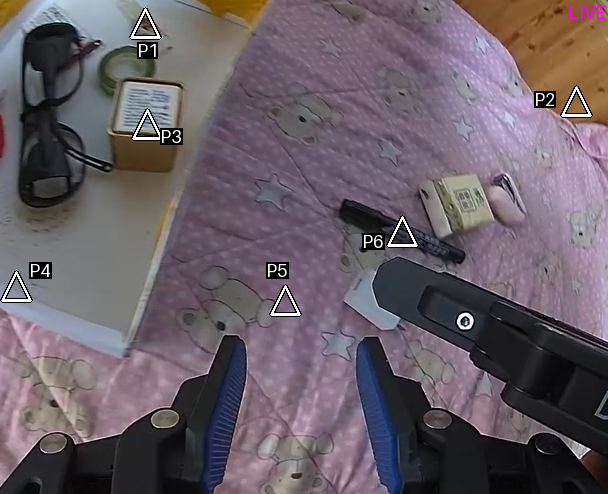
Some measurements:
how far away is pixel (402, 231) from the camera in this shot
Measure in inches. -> about 12.5 inches
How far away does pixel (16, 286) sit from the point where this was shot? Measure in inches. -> about 7.8 inches
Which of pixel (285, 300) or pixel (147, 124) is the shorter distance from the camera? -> pixel (147, 124)
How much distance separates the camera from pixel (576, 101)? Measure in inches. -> about 19.1 inches
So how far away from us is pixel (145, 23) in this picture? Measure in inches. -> about 10.7 inches
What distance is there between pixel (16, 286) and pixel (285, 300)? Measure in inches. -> about 7.6 inches
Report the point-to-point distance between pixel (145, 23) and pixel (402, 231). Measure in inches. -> about 11.5 inches
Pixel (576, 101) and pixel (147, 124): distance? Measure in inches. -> about 25.3 inches
